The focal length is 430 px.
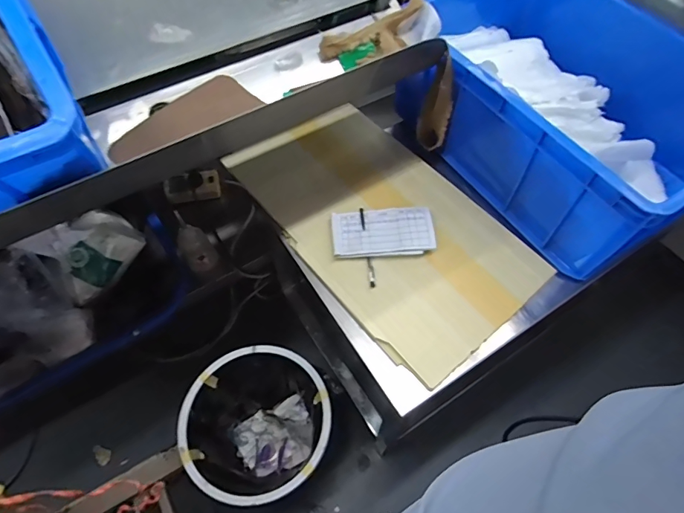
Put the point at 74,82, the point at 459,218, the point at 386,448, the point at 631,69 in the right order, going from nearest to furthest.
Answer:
the point at 74,82
the point at 459,218
the point at 631,69
the point at 386,448

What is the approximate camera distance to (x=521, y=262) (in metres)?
0.688

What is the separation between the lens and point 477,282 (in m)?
0.667

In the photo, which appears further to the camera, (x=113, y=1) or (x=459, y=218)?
(x=459, y=218)

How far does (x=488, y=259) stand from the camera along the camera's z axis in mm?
686

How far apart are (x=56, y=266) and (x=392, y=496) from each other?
2.662 feet

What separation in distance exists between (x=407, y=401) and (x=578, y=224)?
36.2 centimetres

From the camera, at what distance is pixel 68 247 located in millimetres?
703

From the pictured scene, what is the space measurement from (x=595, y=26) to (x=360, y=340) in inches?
30.62

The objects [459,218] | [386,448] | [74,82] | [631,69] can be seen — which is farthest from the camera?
[386,448]

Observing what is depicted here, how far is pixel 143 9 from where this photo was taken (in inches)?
23.13

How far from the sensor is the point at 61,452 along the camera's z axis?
0.968 metres

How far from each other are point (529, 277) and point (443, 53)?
37.2cm

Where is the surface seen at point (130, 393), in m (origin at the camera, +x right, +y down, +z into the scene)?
(-0.517, 0.337, 1.063)

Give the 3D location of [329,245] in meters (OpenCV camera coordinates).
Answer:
(-0.018, -0.017, 0.682)

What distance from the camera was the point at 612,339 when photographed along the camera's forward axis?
112.1cm

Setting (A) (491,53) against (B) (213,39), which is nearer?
(B) (213,39)

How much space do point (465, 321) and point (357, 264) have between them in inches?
7.28

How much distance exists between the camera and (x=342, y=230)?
69.5cm

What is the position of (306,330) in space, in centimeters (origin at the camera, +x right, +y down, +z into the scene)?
(-8.1, 17.5, 101.0)

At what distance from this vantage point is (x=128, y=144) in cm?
56.7

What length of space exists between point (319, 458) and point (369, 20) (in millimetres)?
708
